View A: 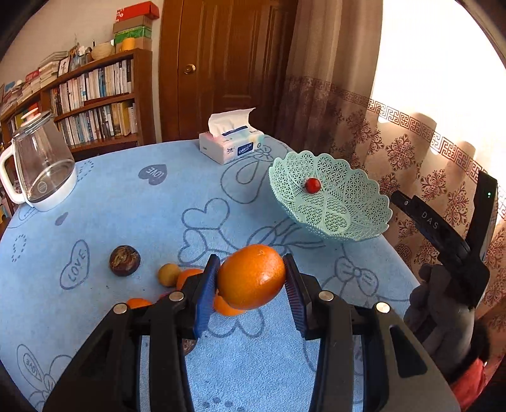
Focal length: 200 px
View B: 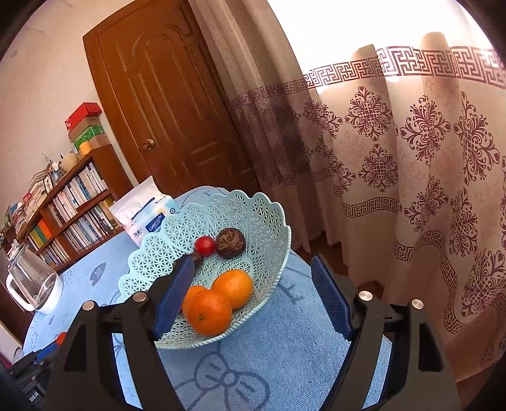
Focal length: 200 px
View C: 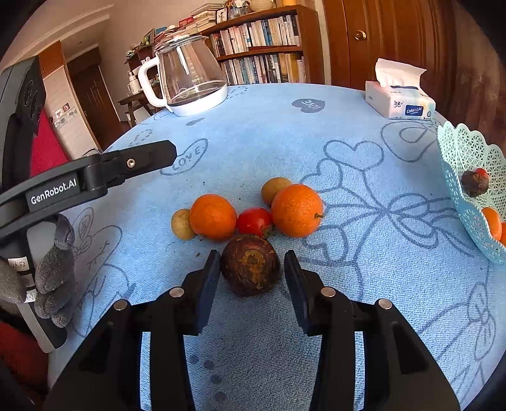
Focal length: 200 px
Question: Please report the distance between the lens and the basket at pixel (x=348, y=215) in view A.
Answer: 317 millimeters.

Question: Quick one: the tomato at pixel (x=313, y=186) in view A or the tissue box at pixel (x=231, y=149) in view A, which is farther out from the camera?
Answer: The tissue box.

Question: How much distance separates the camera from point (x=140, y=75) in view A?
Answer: 755 millimeters.

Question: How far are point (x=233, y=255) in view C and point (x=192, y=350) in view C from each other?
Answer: 74 millimeters.

